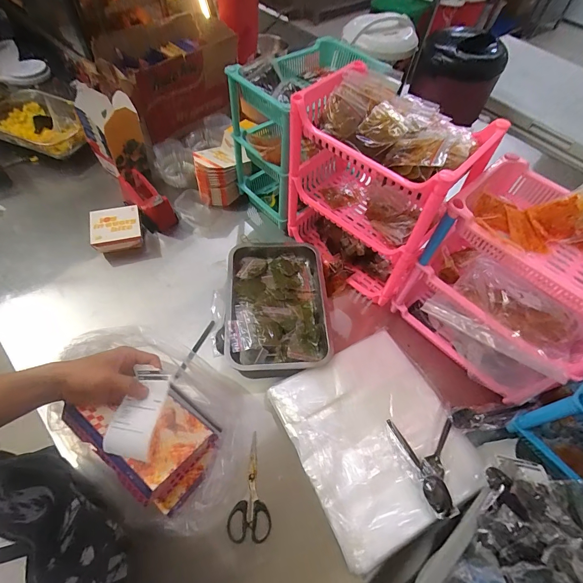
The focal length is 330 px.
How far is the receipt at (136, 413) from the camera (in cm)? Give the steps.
Edges: (151, 365), (121, 457)
Actual span: about 12.8 cm
Span in the image = sqrt((151 - 121)^2 + (457 - 365)^2) = 97 px
Depth = focal length * actual span / span in the image = 330 * 12.8 / 97 = 43.5 cm
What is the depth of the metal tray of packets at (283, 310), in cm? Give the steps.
Edges: (277, 243), (277, 377)
Actual span: about 29.6 cm
Span in the image = 377 - 243 = 134 px
Depth = focal length * actual span / span in the image = 330 * 29.6 / 134 = 72.9 cm
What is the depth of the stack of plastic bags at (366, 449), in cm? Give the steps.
Edges: (333, 357), (422, 532)
Actual span: about 35.0 cm
Span in the image = sqrt((422 - 333)^2 + (532 - 357)^2) = 196 px
Depth = focal length * actual span / span in the image = 330 * 35.0 / 196 = 58.9 cm
